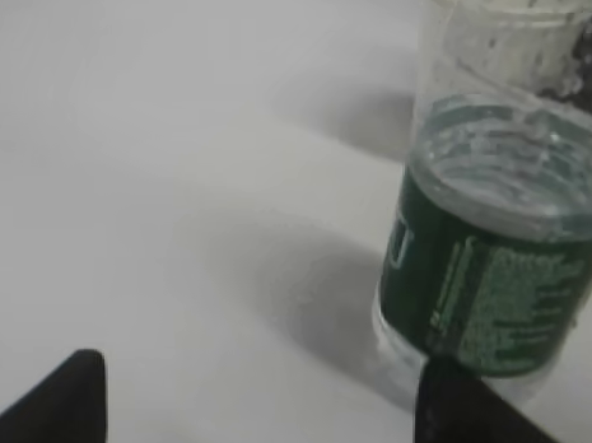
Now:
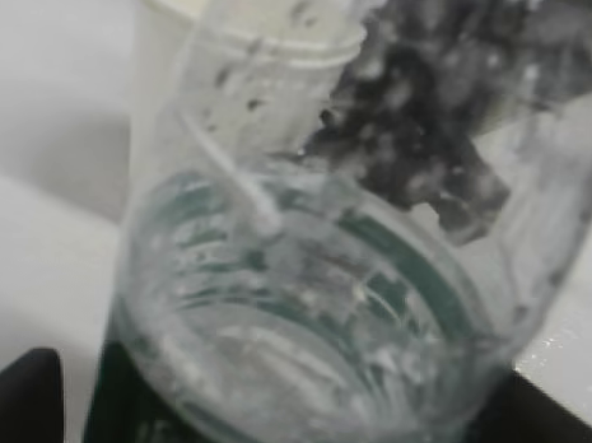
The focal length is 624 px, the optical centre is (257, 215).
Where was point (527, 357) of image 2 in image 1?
out of view
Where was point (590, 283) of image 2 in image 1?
out of view
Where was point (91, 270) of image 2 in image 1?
[384, 198]
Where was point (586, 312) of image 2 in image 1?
out of view
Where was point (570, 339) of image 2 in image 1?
out of view
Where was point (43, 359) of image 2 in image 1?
on the gripper
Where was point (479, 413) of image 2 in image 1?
on the gripper
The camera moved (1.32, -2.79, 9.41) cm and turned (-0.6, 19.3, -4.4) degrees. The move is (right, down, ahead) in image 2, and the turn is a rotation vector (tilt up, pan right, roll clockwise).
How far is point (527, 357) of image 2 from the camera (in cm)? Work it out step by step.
Same point in image 1: out of view, so can't triangulate
Estimated depth ~ 22.5 cm
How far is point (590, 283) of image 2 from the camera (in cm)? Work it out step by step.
Same point in image 1: out of view, so can't triangulate
Estimated depth ~ 27.5 cm
